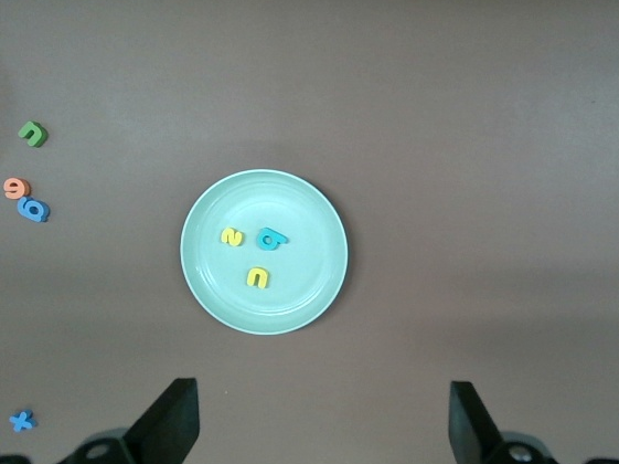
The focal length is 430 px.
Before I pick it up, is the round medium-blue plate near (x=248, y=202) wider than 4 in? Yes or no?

Yes.

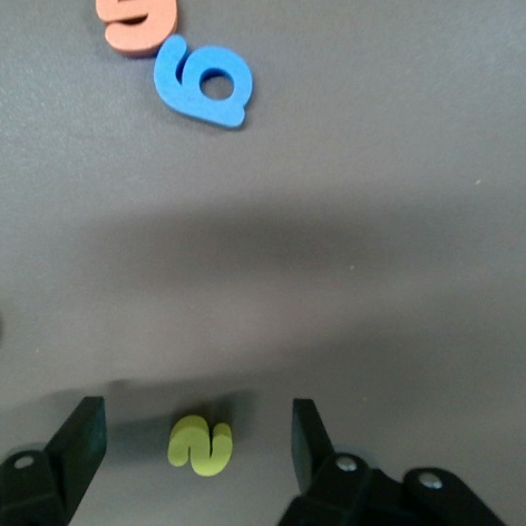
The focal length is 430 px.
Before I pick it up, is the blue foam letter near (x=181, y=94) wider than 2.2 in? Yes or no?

No.

